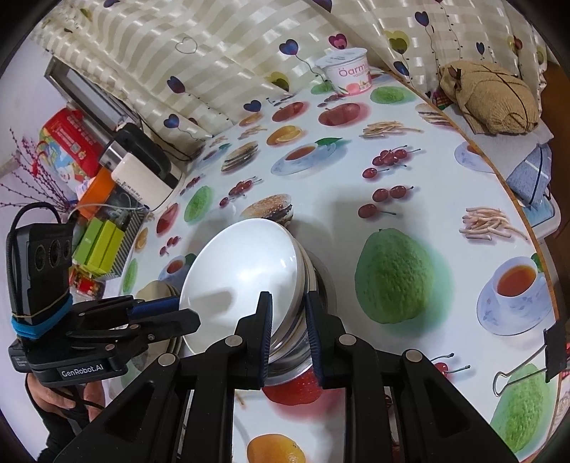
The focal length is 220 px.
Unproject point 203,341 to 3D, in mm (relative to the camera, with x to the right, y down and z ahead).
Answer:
(-64, 78, 151)

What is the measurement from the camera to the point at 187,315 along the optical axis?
141mm

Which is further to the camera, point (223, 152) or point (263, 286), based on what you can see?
point (223, 152)

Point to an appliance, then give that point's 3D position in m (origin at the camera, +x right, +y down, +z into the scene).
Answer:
(141, 167), at (-0.348, -0.181, 0.429)

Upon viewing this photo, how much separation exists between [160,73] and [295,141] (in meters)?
0.440

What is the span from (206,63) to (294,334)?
1.899 ft

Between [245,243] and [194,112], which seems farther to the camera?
[194,112]

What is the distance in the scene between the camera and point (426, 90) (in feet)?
1.411

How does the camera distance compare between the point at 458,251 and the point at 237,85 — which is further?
the point at 237,85

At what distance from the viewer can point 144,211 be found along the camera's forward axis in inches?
24.06

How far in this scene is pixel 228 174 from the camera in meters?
0.418

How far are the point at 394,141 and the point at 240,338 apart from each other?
298mm

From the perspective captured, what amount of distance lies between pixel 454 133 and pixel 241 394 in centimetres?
41.6

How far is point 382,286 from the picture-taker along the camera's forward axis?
0.588 ft

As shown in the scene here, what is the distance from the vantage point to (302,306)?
0.127 metres

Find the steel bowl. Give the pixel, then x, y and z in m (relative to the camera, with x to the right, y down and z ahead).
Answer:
[296, 357], at (0.009, 0.086, 0.148)

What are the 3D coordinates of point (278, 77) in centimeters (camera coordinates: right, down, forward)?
(-1.6, -43.2, 45.8)

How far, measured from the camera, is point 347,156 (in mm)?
281

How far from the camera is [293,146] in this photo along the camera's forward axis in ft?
1.178

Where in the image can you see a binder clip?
(529, 362)

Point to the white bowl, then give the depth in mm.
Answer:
(238,277), 189 mm
